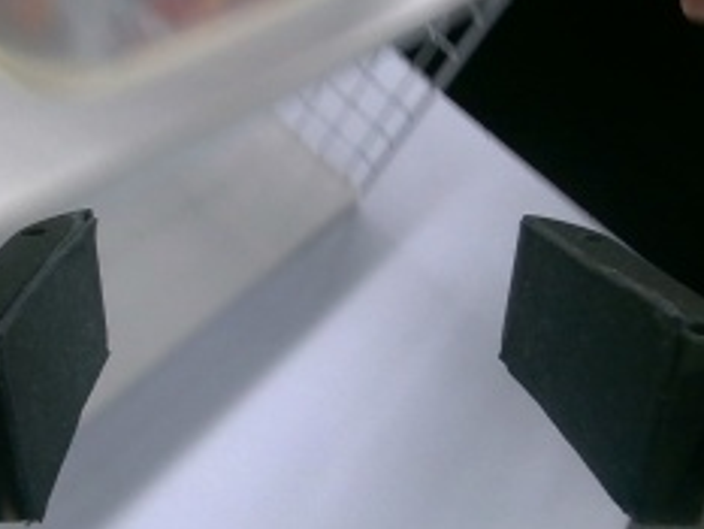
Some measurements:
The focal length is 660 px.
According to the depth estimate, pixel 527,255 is 4 inches from the camera.
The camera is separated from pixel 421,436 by 16 inches.
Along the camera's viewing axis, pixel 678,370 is 3 inches out.
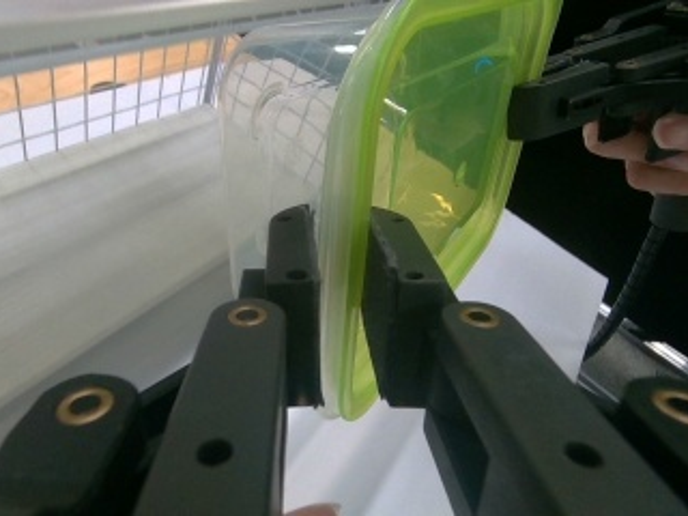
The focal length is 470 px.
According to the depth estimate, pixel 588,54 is 8 inches from the camera.
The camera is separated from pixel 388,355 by 4 inches.
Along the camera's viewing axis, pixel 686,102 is 7 inches out.
